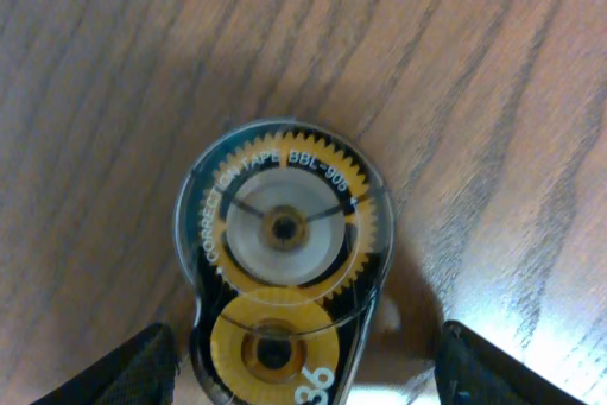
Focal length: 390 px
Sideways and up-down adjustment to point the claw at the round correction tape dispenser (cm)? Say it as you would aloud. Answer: Left: zero centimetres, up: three centimetres
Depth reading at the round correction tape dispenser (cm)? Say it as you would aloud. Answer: Nine centimetres
